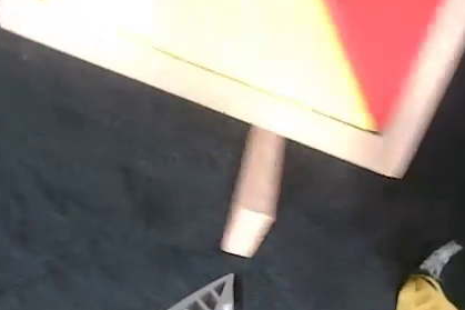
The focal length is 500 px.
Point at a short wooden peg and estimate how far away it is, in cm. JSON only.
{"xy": [255, 191], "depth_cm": 14.7}
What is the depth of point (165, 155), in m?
0.16
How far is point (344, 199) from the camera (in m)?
0.16
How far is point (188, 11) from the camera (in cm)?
14.1
